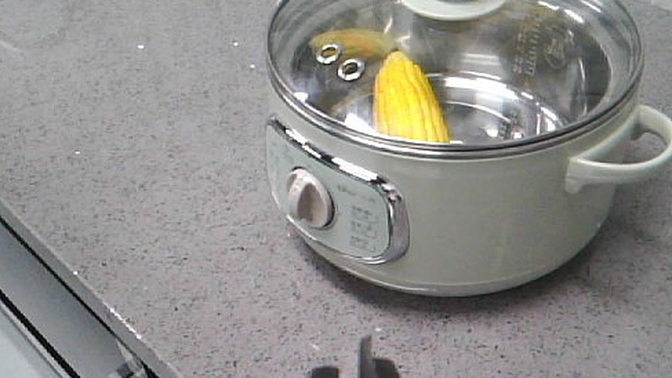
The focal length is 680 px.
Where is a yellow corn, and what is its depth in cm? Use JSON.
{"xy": [406, 102], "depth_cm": 46.4}
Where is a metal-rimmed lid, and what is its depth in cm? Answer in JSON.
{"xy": [526, 68], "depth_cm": 49.4}
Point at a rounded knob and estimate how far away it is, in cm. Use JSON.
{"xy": [311, 204], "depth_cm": 41.1}
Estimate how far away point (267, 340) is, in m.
0.444
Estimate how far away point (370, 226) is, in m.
0.395
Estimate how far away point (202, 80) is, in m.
0.671
